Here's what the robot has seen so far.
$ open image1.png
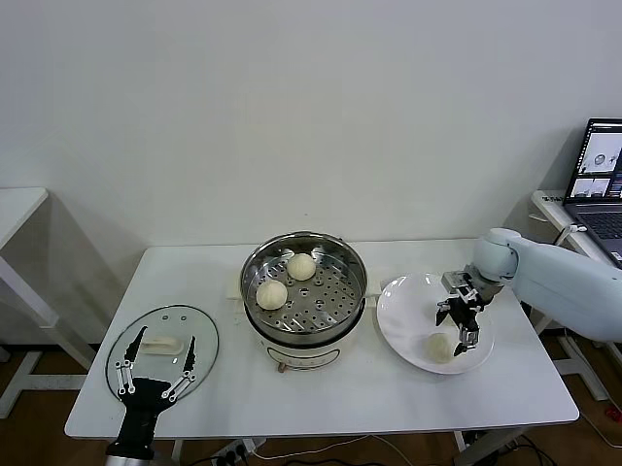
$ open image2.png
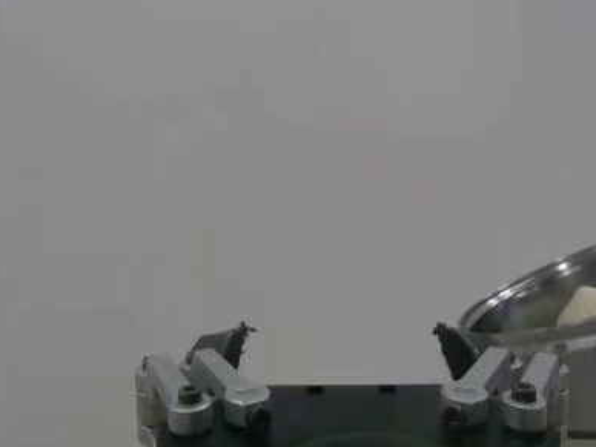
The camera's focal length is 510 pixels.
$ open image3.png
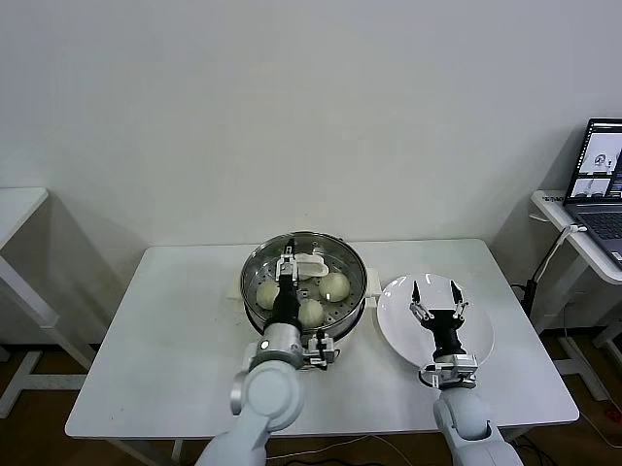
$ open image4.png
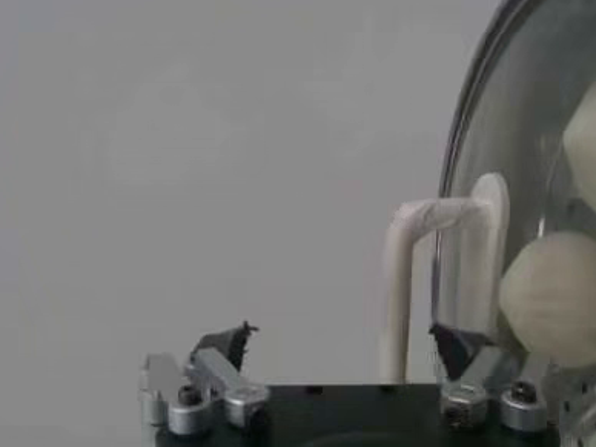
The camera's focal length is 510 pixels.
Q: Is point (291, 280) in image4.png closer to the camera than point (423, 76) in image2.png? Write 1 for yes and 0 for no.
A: 1
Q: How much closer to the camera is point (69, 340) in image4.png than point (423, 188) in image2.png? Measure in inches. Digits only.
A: 5.9
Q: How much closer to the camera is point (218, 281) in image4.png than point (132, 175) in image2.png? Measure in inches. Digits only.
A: 7.1
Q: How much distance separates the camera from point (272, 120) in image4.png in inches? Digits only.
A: 20.2
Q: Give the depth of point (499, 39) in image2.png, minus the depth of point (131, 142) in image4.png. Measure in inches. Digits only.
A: 4.9
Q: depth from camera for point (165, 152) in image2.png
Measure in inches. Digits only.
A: 27.2
